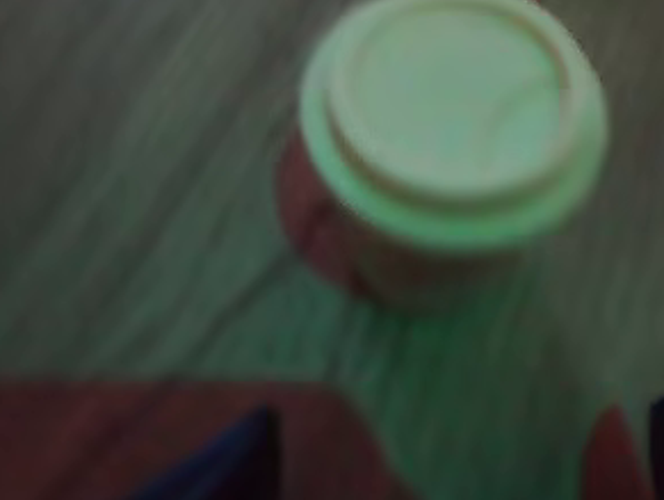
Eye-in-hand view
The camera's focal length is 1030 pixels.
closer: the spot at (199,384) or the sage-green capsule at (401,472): Sage-green capsule not found
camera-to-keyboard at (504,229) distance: Not visible
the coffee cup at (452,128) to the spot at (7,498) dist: 7.5cm
